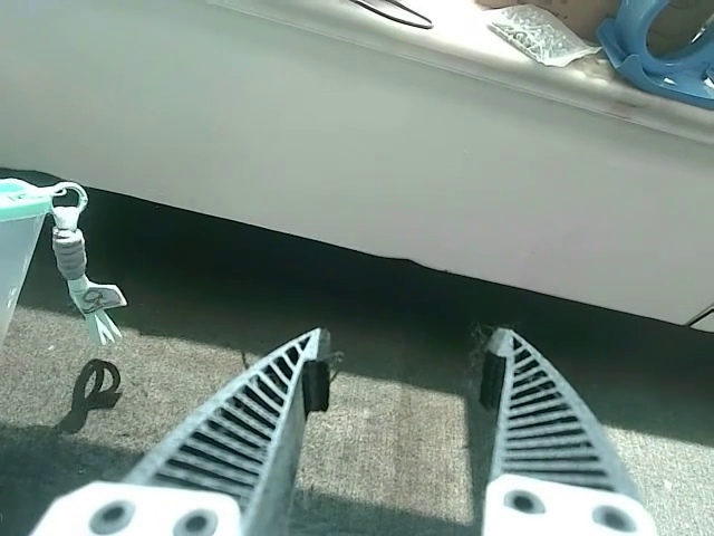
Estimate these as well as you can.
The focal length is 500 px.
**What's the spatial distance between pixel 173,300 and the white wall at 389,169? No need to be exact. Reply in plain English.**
As the crow flies, pixel 173,300 to the white wall at 389,169 is 25 cm.

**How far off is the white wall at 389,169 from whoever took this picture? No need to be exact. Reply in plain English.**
The range from the camera to the white wall at 389,169 is 50 cm.

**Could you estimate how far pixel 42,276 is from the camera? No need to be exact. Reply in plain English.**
The distance between the lens and pixel 42,276 is 50 cm.

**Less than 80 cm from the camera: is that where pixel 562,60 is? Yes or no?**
yes

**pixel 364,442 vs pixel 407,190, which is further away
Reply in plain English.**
Depth comparison of pixel 364,442 and pixel 407,190: the farther is pixel 407,190.

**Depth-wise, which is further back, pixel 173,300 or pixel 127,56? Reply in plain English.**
In this photo, of pixel 173,300 and pixel 127,56, the more distant one is pixel 173,300.

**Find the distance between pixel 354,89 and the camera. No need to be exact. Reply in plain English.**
Pixel 354,89 has a depth from the camera of 45 cm.

